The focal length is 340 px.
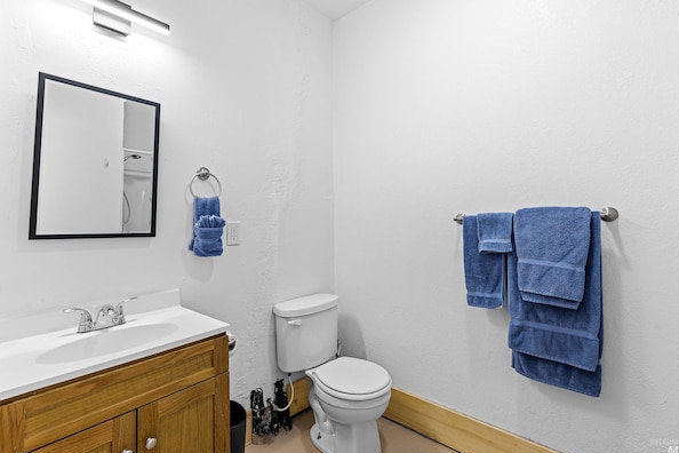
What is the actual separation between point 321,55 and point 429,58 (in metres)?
0.78

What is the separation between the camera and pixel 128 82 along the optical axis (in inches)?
58.1

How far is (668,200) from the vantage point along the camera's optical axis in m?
1.24

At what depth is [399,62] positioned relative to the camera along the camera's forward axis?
2027 mm

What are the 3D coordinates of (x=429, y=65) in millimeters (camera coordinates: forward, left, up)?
(1896, -509, 907)

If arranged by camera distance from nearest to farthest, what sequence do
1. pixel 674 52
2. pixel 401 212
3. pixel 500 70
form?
pixel 674 52
pixel 500 70
pixel 401 212

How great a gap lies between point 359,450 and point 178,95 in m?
1.91

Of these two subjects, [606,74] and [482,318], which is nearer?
[606,74]

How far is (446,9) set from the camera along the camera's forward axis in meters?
1.82

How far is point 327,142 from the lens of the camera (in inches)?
92.4

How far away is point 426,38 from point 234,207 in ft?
4.71

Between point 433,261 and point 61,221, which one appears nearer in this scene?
point 61,221

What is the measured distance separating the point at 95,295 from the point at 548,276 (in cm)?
186

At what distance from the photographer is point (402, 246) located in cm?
201

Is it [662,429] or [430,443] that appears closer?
[662,429]

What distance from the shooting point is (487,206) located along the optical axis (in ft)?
5.54

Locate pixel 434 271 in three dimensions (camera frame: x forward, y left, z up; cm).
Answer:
(187, -53, -25)

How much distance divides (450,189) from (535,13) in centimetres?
88

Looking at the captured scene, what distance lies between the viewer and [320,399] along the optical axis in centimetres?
169

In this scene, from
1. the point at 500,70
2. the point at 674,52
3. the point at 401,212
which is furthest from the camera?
the point at 401,212

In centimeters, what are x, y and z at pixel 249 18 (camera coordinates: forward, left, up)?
(191, 50, 116)

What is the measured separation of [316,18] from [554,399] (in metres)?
2.56

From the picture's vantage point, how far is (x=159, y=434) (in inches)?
43.3
